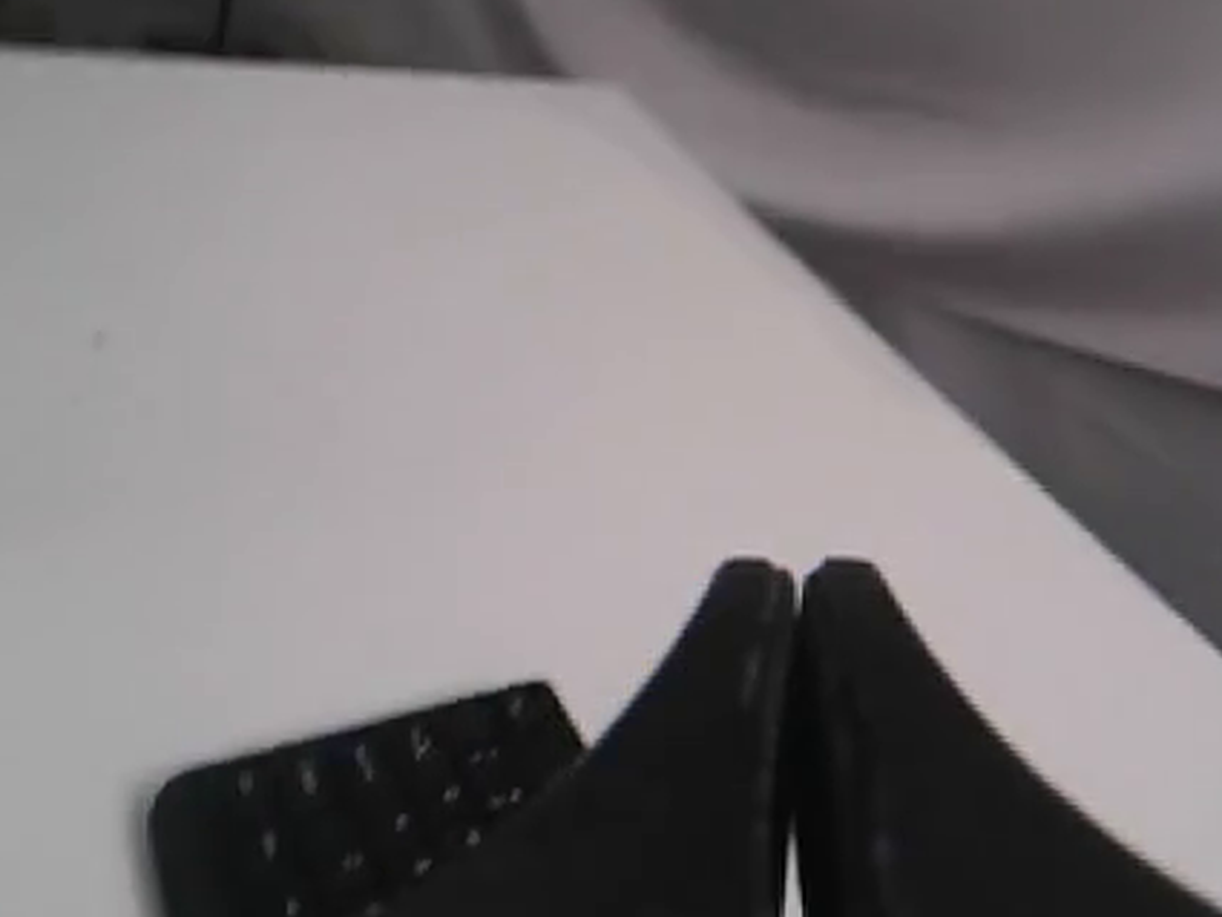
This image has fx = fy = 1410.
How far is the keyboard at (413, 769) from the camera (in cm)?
46.5
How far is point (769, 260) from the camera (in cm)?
94.3
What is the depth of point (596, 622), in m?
0.596
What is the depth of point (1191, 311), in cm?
118.3
